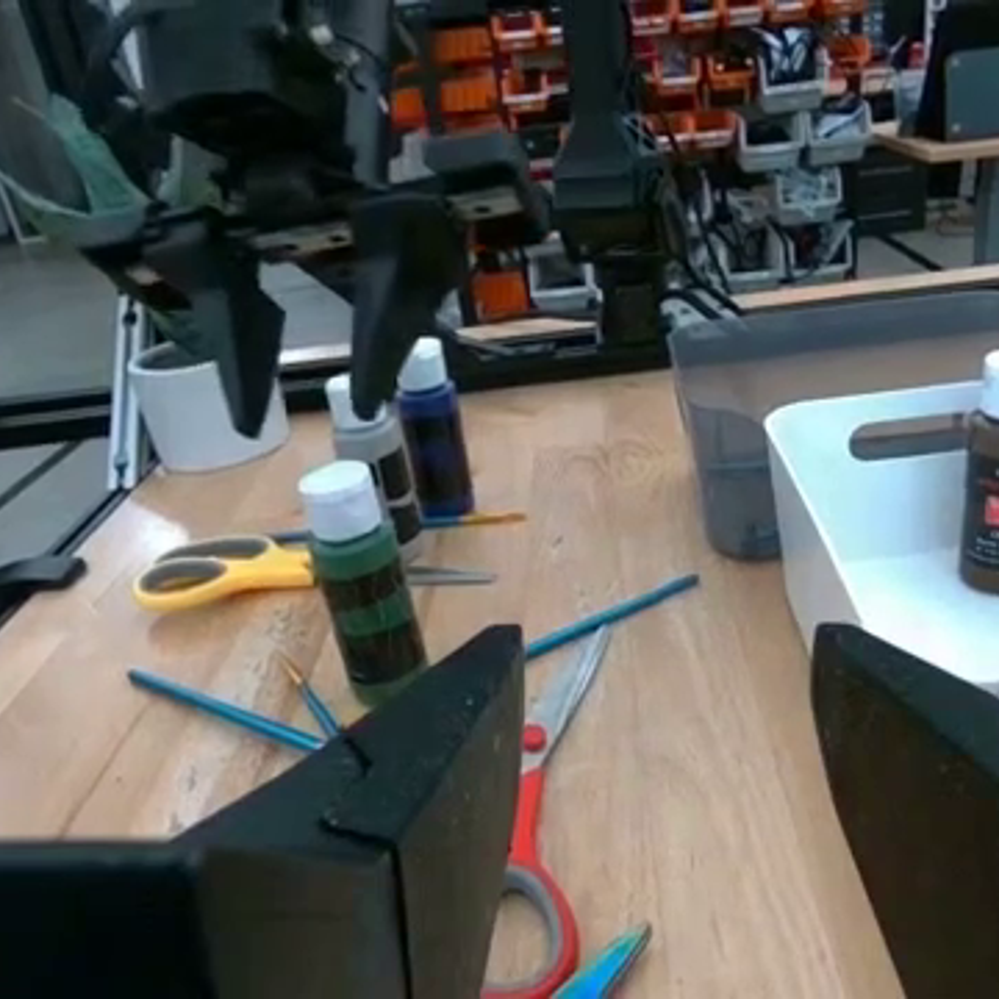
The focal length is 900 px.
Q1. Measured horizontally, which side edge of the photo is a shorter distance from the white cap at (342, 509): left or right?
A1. left

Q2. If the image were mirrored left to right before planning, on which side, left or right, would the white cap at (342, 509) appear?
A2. right

